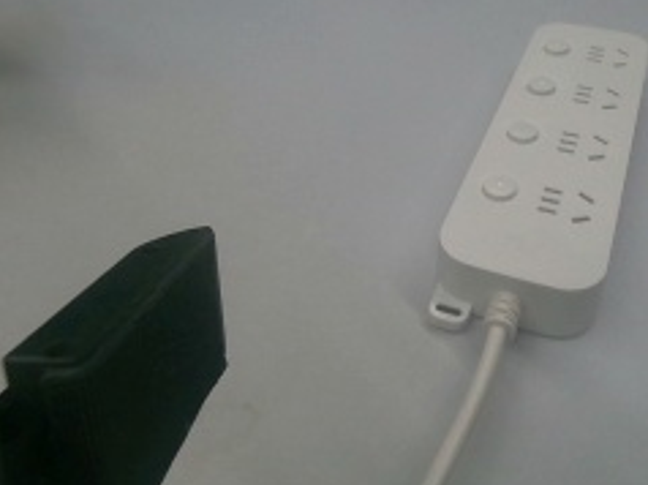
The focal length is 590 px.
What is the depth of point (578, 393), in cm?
22.3
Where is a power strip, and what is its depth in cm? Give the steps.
Location: (529, 224)
Edges: (473, 169), (620, 197)
Apparent size = √((620 − 473)² + (197 − 169)²) = 150 px
True size ≈ 6.4 cm
Distance from the camera = focal length × true size / apparent size = 590 × 6.4 / 150 = 25.2 cm
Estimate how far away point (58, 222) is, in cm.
29.4
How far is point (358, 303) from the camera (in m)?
0.256
